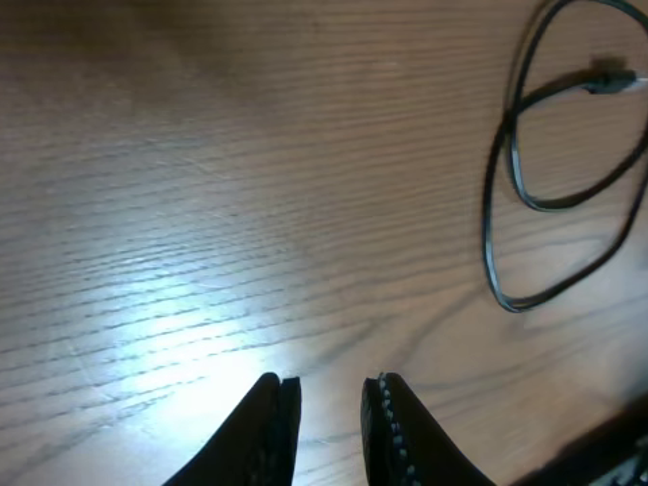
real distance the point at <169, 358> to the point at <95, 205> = 7.3 cm
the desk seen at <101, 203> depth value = 16.2 cm
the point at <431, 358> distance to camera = 26.4 cm
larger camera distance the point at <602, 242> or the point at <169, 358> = The point at <602, 242>
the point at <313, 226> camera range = 20.2 cm
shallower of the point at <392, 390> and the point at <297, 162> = The point at <392, 390>
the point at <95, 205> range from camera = 16.1 cm
